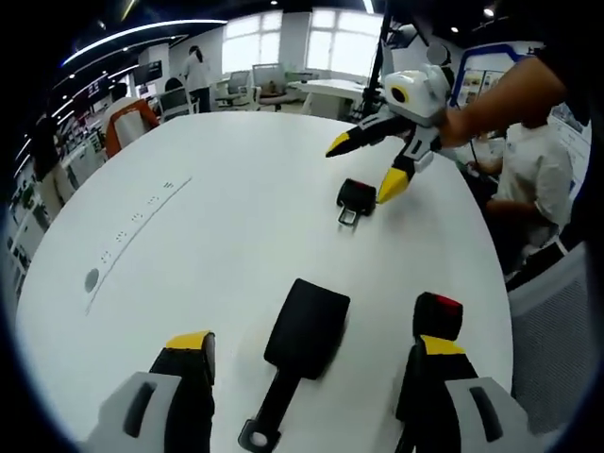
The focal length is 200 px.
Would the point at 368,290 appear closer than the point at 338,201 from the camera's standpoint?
Yes

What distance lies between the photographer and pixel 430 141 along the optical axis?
19.8cm

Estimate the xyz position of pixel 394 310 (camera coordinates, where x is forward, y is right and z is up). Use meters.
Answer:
(0.182, 0.083, -0.065)

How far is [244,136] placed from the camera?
42.3cm

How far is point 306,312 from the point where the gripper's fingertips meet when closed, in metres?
0.033

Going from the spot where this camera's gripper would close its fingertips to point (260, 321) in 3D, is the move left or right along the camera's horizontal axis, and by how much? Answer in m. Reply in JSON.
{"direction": "left", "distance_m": 0.049}

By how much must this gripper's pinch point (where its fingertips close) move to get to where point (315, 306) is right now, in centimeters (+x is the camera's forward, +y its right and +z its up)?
(3.5, -0.1, 1.1)

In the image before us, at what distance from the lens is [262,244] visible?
0.721ft

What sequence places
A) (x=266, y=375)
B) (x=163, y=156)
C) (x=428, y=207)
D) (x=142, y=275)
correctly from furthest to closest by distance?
(x=163, y=156), (x=428, y=207), (x=142, y=275), (x=266, y=375)

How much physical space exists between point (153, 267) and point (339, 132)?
514 mm

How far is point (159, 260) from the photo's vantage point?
0.192 metres

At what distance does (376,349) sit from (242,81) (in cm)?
379.0

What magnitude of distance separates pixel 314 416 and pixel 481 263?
0.307 m

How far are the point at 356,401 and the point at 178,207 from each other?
32.7 centimetres

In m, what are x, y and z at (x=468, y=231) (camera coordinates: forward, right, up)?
(0.272, 0.275, 0.023)

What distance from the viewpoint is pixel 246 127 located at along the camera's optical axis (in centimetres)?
46.9

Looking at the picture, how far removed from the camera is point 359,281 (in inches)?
7.90

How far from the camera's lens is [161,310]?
0.156 metres

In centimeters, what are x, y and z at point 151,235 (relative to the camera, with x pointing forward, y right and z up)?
(21.4, -22.3, 1.3)

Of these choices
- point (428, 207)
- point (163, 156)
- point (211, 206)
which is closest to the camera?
point (211, 206)

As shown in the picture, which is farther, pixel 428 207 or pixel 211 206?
pixel 428 207

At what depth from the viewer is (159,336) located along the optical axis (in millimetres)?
139

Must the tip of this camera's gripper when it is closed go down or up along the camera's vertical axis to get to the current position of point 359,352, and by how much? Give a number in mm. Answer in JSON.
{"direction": "down", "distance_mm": 36}

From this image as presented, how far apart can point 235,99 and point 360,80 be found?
211.4cm

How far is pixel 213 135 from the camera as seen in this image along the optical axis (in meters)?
0.436

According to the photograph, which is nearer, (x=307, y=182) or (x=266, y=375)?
(x=266, y=375)

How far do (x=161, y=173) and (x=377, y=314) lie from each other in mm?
458
